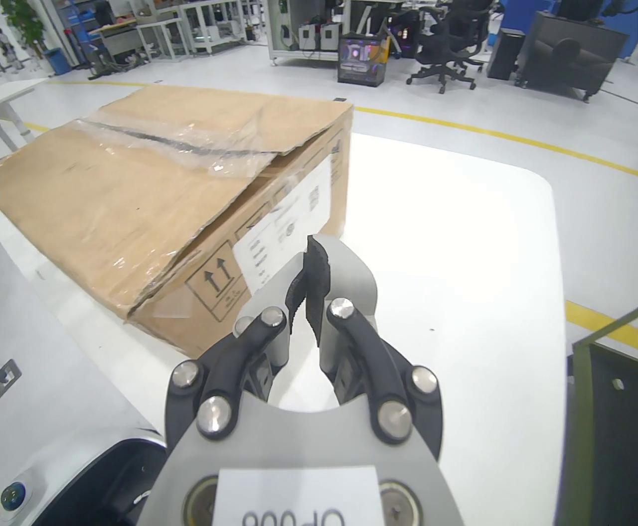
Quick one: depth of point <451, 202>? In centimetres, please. 36.5 centimetres
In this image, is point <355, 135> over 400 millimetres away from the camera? yes
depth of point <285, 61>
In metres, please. 3.296 metres
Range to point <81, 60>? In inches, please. 151.6 inches
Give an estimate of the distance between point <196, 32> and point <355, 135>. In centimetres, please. 542.4 centimetres
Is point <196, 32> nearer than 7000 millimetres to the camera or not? yes
